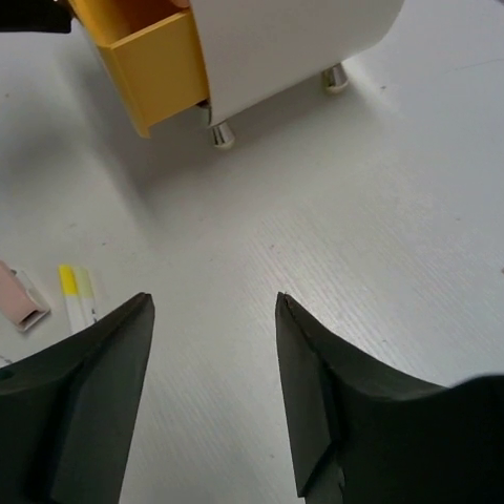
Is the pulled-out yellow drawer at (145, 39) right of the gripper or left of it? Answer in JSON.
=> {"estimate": "left"}
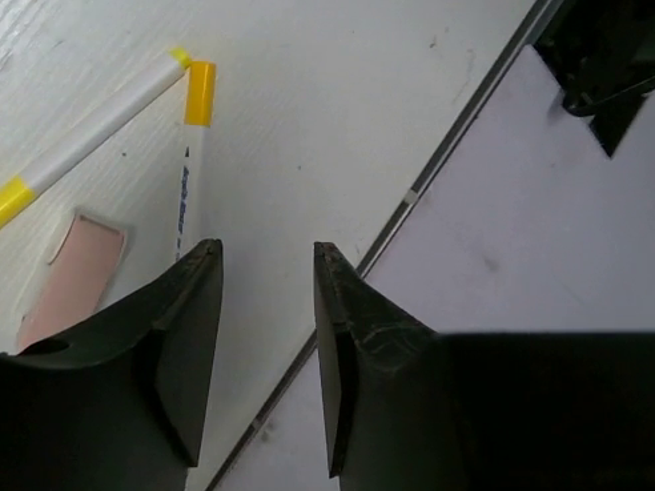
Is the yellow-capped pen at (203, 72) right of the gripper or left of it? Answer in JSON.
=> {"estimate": "left"}
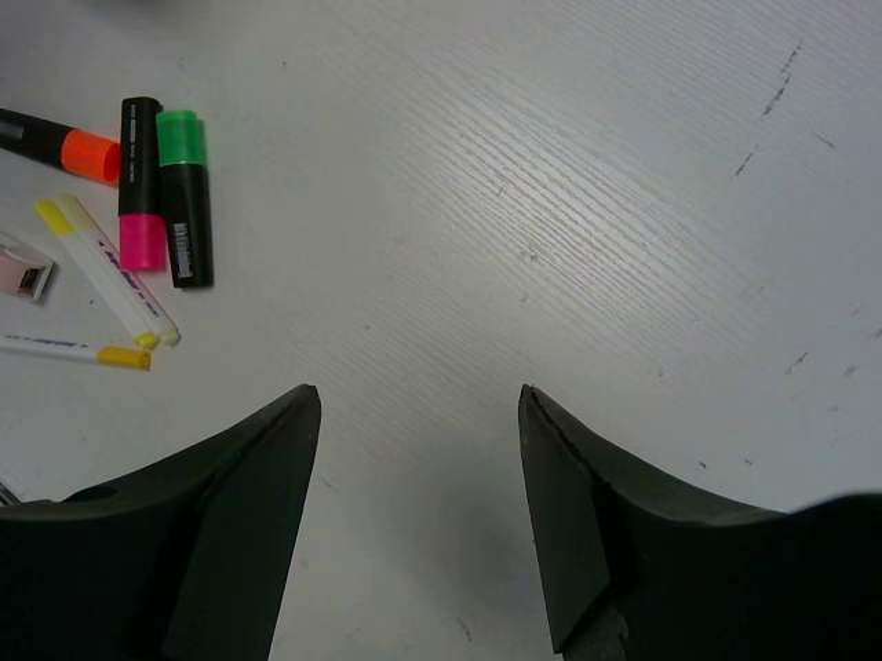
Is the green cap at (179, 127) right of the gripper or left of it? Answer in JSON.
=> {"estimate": "left"}
